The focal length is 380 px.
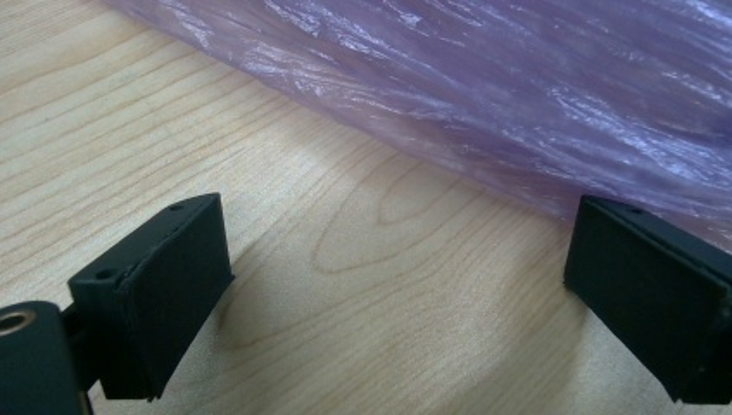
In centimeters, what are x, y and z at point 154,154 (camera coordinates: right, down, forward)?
(-6.6, -1.7, 11.7)

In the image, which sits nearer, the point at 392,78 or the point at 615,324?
the point at 615,324

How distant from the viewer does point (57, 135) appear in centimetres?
11.9

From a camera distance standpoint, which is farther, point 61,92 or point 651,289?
point 61,92

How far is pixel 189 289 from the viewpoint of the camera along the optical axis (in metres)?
0.075

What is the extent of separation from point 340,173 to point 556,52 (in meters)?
0.076

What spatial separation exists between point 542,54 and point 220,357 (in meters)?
0.125

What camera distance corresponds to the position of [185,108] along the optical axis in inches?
4.90

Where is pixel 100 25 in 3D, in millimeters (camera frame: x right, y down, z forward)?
(-99, -68, 139)

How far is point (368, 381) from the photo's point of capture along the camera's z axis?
91mm

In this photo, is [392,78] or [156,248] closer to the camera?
[156,248]

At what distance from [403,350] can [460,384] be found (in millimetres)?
16

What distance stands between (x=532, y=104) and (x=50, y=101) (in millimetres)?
155

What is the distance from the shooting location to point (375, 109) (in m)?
0.120

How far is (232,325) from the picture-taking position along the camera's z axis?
0.314 feet

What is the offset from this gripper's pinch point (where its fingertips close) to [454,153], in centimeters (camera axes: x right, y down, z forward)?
(1.7, -2.4, 0.0)

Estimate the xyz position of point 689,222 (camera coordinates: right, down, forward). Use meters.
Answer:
(0.084, 0.004, 0.096)

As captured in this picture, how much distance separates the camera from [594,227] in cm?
7.9

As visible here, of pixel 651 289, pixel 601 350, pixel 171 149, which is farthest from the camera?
pixel 171 149

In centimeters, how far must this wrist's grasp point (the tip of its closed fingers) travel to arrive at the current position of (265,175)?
4.4

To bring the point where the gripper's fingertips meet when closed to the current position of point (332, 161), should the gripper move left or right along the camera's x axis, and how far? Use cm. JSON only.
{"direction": "left", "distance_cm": 2.0}

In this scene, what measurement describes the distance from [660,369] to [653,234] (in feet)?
0.076

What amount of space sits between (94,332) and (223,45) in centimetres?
10.6

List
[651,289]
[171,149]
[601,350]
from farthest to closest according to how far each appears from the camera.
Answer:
[171,149] > [601,350] > [651,289]

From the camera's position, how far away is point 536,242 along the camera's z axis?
10.6 centimetres

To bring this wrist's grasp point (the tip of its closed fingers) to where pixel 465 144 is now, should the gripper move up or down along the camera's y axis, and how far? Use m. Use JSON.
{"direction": "up", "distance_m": 0.026}

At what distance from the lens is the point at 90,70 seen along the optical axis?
0.130 m
